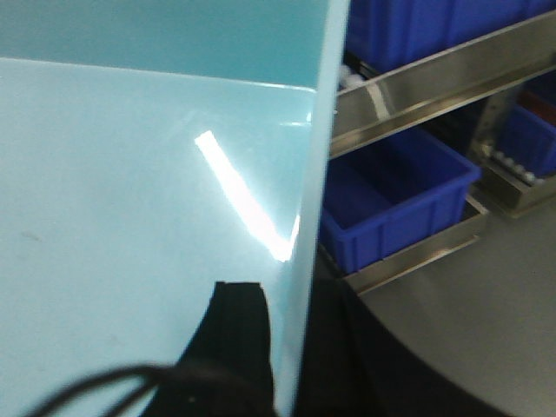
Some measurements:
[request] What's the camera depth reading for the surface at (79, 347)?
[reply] 18.0 cm, roughly.
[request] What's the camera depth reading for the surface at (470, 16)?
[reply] 57.2 cm, roughly.
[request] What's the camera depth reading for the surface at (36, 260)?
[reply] 19.8 cm, roughly.
